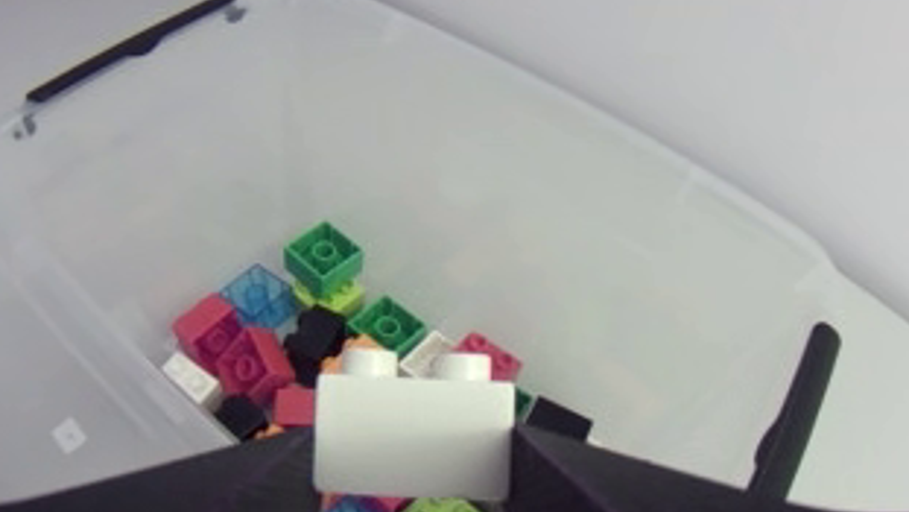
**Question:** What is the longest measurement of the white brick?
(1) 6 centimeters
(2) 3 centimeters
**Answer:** 2

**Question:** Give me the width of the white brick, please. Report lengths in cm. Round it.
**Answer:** 2 centimeters.

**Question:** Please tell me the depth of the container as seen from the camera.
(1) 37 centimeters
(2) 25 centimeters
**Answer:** 2

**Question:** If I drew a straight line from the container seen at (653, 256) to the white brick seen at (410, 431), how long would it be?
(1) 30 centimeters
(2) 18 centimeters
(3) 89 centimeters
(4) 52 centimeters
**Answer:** 2

